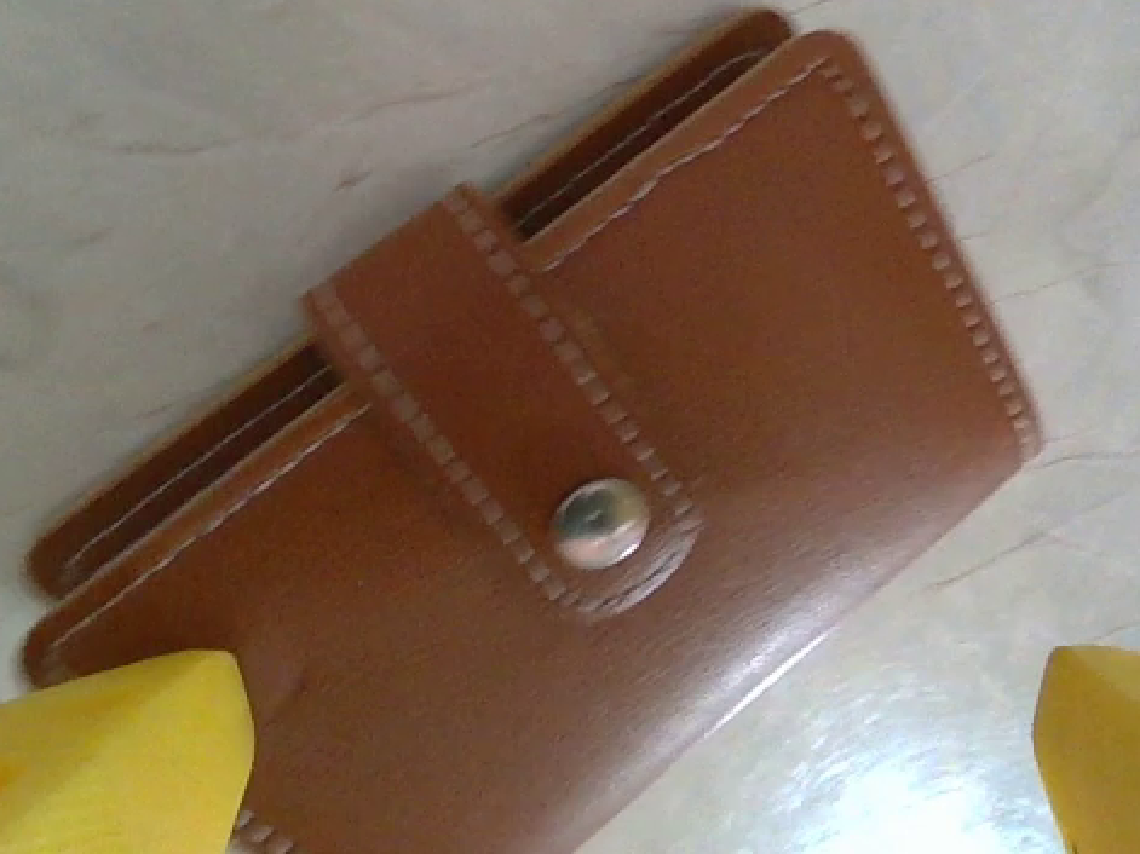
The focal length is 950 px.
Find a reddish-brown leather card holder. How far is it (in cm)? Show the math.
Location: (720, 313)
Opposite edges: (259, 729), (913, 167)
Size in pixels = √((913 − 259)² + (729 − 167)²) = 862 px
Real size ≈ 9.4 cm
Depth = focal length × real size / size in pixels = 950 × 9.4 / 862 = 10.4 cm
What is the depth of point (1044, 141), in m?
0.14
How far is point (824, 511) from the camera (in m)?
0.12
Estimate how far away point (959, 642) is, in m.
0.17
